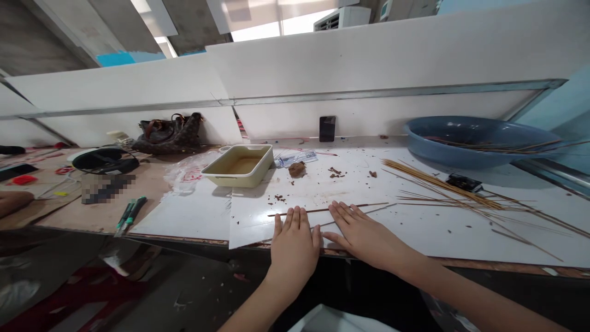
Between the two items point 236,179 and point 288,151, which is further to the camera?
point 288,151

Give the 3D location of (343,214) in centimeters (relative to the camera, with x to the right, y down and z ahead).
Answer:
(13.3, 16.3, 36.4)

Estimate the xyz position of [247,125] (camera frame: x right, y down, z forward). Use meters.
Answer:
(-0.249, -0.300, 0.797)

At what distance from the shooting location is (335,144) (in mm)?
744

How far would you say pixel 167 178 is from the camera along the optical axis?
1.776ft

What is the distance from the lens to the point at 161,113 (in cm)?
80.3

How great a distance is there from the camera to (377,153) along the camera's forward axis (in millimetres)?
640

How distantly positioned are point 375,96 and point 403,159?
1.194 feet

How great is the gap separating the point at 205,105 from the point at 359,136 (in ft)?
2.68

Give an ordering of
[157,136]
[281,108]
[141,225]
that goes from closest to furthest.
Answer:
1. [141,225]
2. [281,108]
3. [157,136]

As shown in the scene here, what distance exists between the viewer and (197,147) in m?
0.80

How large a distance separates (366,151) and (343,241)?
52.3cm

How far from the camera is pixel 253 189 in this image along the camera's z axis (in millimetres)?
488

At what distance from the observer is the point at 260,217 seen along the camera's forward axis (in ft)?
1.29

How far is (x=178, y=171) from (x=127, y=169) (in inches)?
18.47

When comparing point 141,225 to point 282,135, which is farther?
point 282,135

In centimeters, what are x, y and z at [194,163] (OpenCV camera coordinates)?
(-38.2, -1.1, 56.3)

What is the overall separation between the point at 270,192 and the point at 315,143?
46.1 cm

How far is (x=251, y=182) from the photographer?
45.8 centimetres

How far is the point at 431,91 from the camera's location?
0.56 metres

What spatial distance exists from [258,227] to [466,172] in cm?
76.3

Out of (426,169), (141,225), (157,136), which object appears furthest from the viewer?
(157,136)

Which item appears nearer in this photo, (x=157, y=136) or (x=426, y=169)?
(x=426, y=169)
